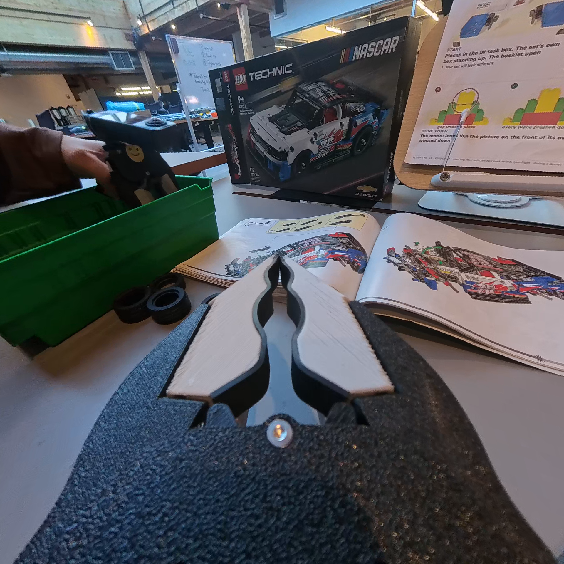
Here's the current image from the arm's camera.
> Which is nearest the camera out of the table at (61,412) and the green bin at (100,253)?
table
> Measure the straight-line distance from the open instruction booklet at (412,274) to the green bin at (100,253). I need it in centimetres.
33.5
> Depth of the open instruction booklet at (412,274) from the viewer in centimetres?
23.9
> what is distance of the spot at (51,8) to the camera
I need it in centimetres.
498.6
